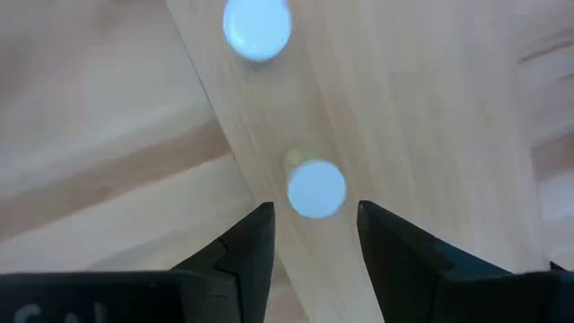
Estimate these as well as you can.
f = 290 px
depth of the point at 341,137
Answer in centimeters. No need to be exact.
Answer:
19
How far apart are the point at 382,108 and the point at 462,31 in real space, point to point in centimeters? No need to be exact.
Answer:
7
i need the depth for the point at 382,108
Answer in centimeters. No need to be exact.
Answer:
19
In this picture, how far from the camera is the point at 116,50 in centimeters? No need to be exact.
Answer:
20
